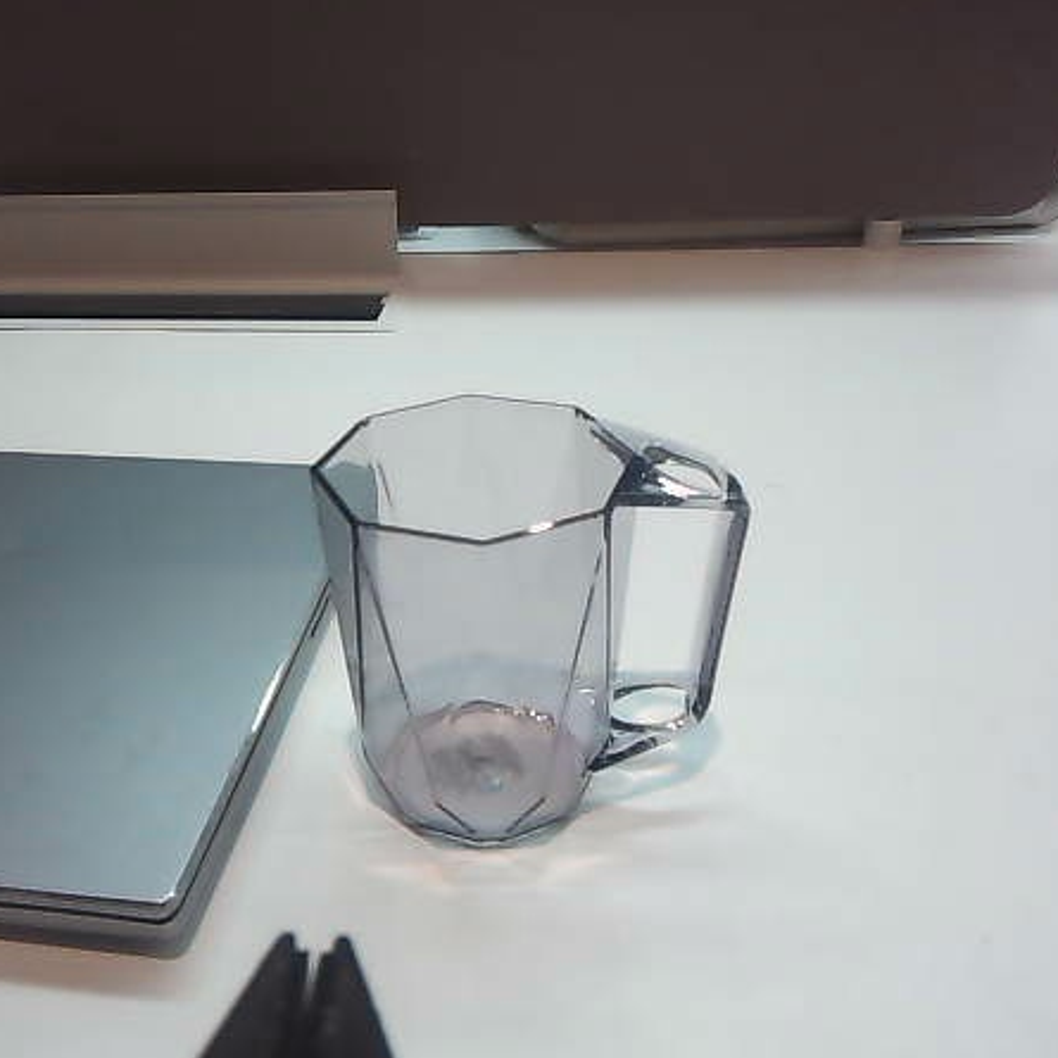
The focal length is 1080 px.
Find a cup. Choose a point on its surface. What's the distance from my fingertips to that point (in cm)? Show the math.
Where the fingertips would meet: at (316, 981), depth: about 9.6 cm
Cup: at (476, 514), depth: about 31.0 cm
Ahead = object depth - fingertip depth = 31.0 - 9.6 = 21.4 cm
Right of the fingertips: about 2.6 cm
Down from the fingertips: about -5.0 cm
Distance = sqrt(ahead^2 + right^2 + down^2) = sqrt(21.4^2 + 2.6^2 + (-5.0)^2) = 22.1 cm
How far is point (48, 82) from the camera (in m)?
0.725
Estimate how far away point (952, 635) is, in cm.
36.3
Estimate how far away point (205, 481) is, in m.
0.443
